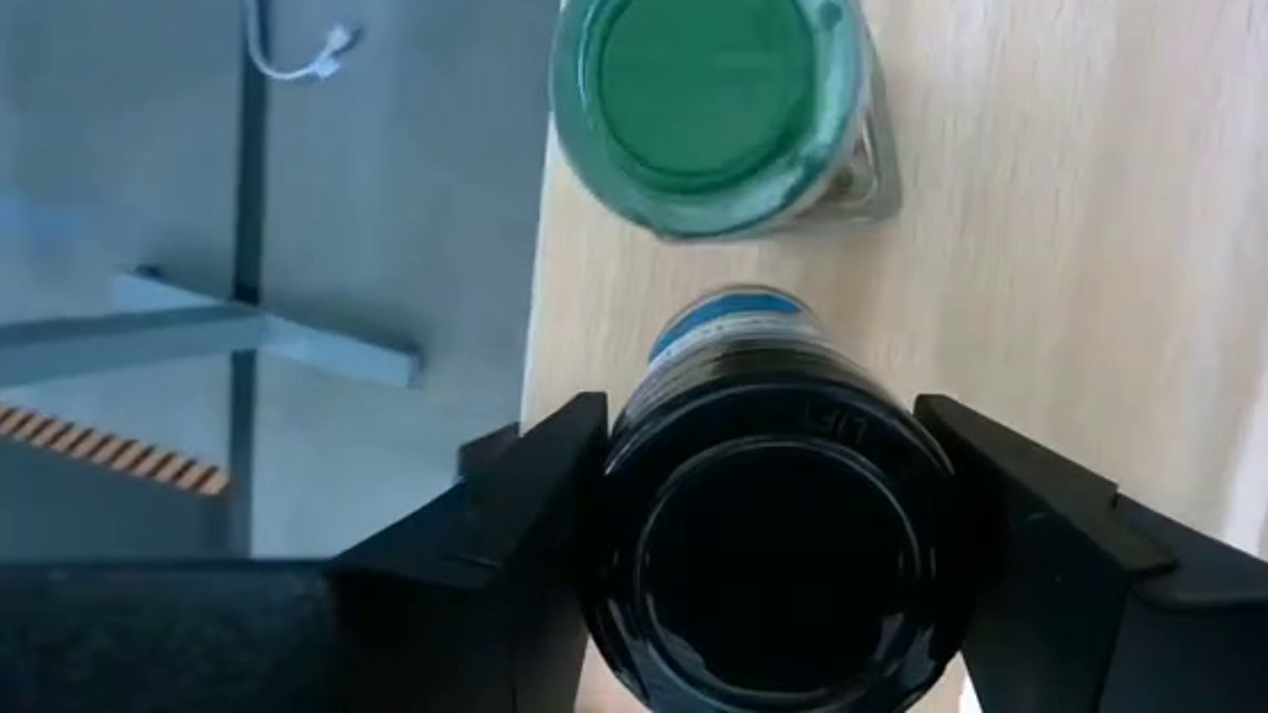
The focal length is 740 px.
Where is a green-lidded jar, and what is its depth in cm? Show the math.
Pixel: (709, 69)
Edge pixels: (552, 96), (872, 48)
Apparent size = sqrt((872 - 552)**2 + (96 - 48)**2) = 324 px
Real size ~ 4.1 cm
Distance = focal length * real size / apparent size = 740 * 4.1 / 324 = 9.4 cm
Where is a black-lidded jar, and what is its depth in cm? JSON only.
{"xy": [768, 543], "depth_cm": 7.7}
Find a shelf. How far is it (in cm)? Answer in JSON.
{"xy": [1096, 165], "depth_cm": 17.7}
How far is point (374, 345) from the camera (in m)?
1.28
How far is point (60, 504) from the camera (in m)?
1.64
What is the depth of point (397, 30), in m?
1.23
